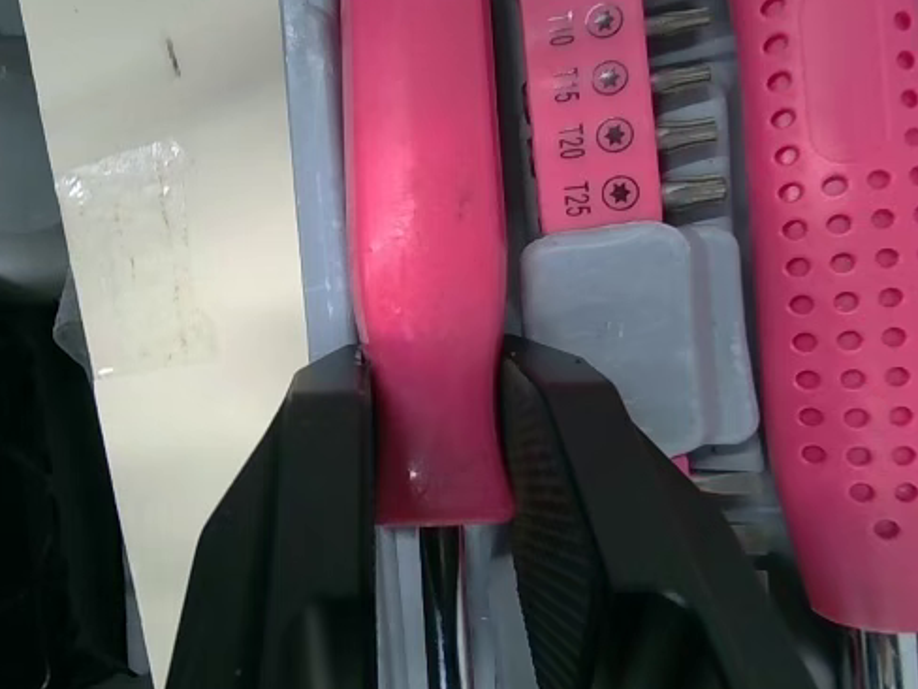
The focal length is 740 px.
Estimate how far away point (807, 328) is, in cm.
9.1
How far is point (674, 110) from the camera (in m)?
0.101
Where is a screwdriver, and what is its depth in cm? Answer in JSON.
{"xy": [422, 177], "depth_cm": 9.1}
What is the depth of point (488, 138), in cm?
9.4
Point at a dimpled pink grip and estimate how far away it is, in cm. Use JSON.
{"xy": [832, 215], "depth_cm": 8.8}
